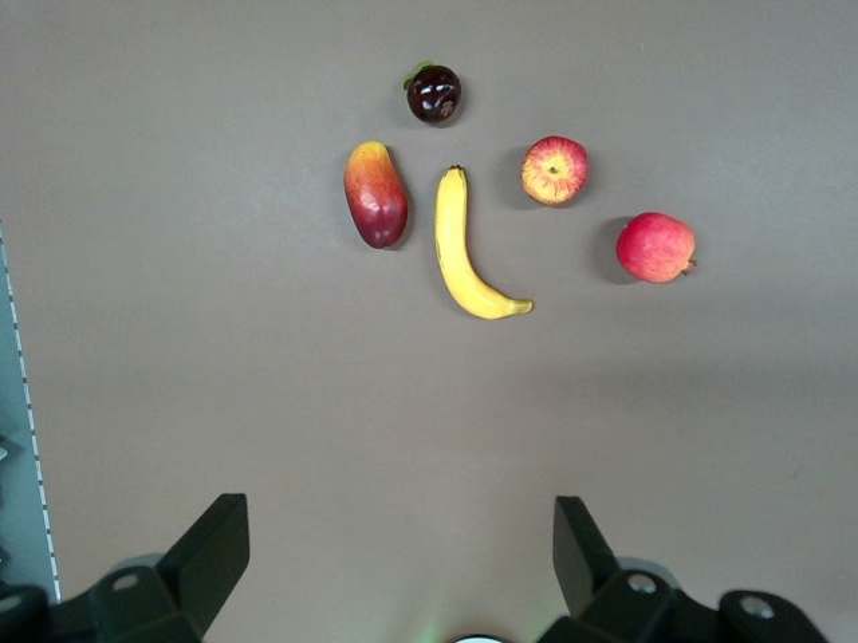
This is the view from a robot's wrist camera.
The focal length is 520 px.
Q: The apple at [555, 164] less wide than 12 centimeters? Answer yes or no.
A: Yes
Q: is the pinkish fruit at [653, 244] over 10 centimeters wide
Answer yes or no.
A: No
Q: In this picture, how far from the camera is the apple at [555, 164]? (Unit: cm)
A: About 54.7 centimeters
